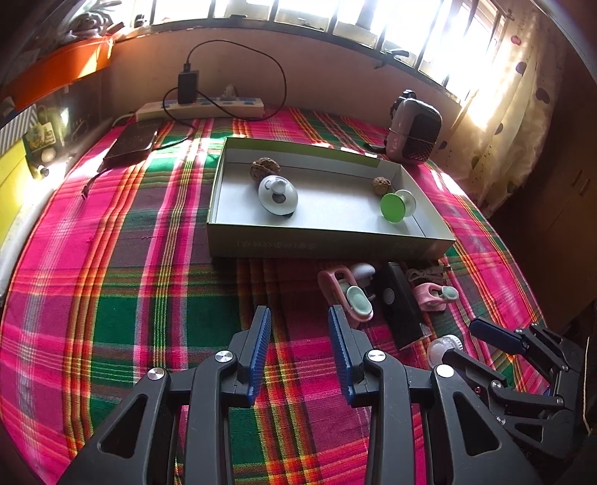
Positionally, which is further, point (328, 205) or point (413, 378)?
point (328, 205)

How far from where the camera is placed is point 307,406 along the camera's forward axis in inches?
4.63

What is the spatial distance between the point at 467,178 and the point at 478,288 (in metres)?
0.647

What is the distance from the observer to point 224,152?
231mm

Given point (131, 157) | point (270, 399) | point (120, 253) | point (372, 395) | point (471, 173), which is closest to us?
point (372, 395)

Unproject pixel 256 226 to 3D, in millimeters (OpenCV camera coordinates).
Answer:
(-27, -18, 150)

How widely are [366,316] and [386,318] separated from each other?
35 millimetres

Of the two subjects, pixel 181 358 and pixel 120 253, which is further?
pixel 120 253

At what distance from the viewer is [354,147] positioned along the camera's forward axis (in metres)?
0.383

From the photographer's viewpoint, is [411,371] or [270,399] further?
[270,399]

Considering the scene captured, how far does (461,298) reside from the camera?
204 mm

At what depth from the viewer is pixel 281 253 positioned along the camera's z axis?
0.574ft

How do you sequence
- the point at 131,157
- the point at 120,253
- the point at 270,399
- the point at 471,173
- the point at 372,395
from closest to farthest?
the point at 372,395 → the point at 270,399 → the point at 120,253 → the point at 131,157 → the point at 471,173

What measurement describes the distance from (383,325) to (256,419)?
116mm

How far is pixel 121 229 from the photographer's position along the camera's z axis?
0.164 meters

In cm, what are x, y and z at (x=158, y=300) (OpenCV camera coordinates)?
(-9.8, 3.3, 13.8)

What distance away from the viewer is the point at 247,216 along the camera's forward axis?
7.98 inches

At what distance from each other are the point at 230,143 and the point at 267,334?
21.9 centimetres

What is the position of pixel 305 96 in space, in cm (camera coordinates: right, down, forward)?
(1.8, -38.6, 47.2)

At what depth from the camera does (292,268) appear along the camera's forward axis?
0.593ft

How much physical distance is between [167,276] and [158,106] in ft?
1.282

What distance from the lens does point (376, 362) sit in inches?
2.91

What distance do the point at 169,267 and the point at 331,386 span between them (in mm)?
143
